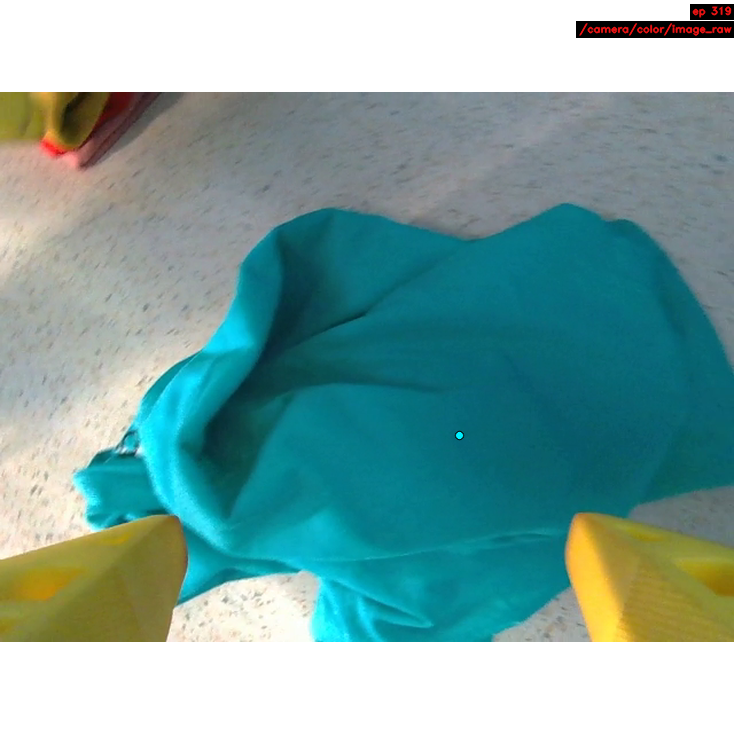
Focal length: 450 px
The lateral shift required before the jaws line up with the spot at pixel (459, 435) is 3.2 centimeters to the right.
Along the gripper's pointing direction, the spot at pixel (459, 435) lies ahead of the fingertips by 7.2 centimeters.
